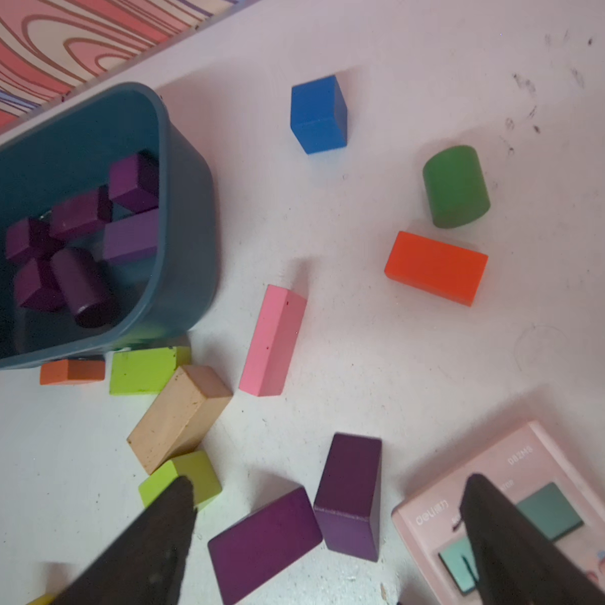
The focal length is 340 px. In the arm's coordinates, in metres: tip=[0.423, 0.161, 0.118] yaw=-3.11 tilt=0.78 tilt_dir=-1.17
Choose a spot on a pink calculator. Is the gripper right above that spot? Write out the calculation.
Pink calculator: at (536, 455)
Going straight down, the gripper lands at: (392, 445)
Gap right in the image ≈ 0.068 m
Gap up in the image ≈ 0.001 m
Image right, in the arm's axes = (cos(yaw), sin(yaw)) = (cos(-3.11), sin(-3.11)) = (-1.000, -0.032)
Image up, in the arm's axes = (-sin(yaw), cos(yaw)) = (0.032, -1.000)
Move = gap right * image right + gap up * image up = 0.068 * (-1.000, -0.032) + 0.001 * (0.032, -1.000) = (-0.068, -0.003) m
New position = tip + move = (0.423, 0.161) + (-0.068, -0.003) = (0.355, 0.158) m
Length of the move = sqrt((-0.068)^2 + (-0.003)^2) = 0.068 m
Lined up (within 0.02 m)? 0.068 >= 0.02, so no
